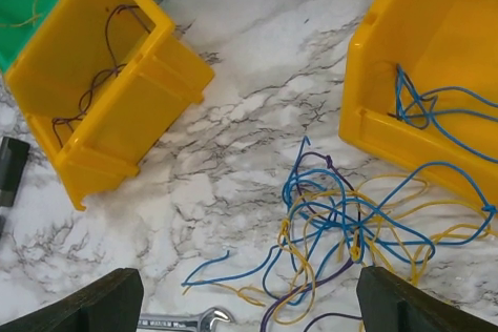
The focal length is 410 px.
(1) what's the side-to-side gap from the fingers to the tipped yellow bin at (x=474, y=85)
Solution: Right by 14.1 cm.
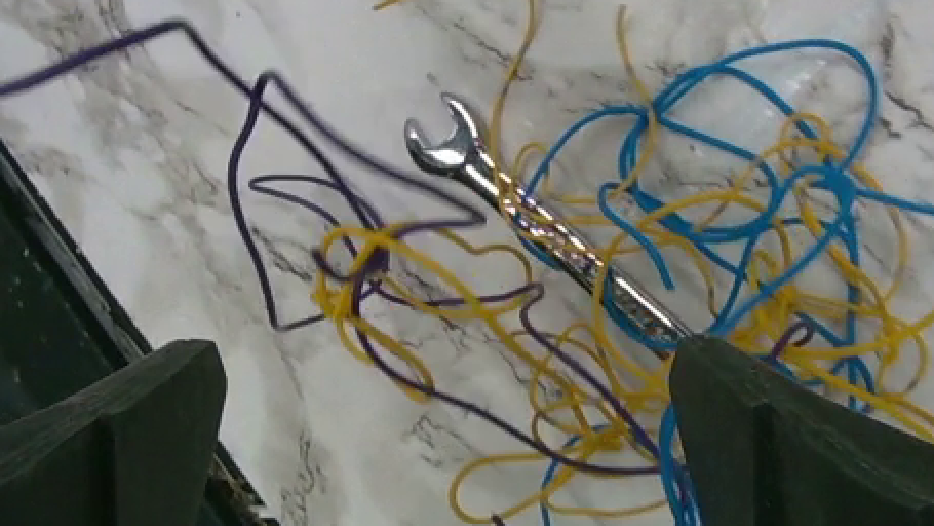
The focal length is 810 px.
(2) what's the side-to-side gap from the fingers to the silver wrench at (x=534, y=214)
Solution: Right by 2.4 cm.
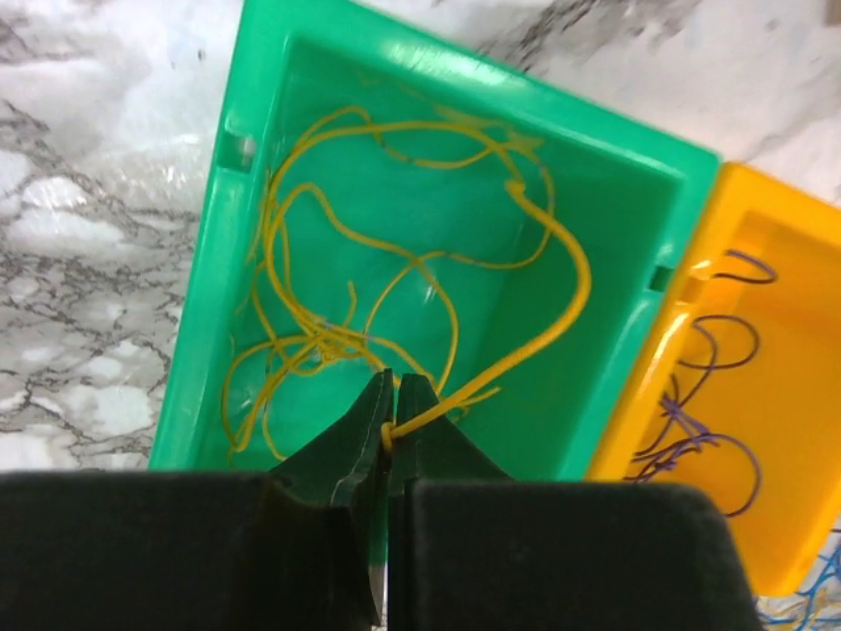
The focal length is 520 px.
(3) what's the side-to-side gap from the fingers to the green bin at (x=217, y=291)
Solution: Left by 3.9 cm.
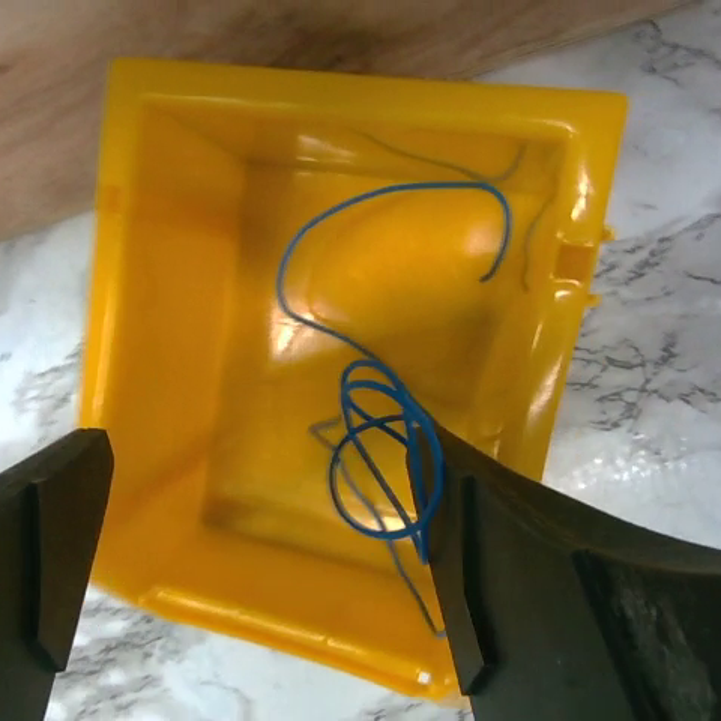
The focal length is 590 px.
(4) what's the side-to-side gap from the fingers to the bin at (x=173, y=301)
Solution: Left by 2.7 cm.
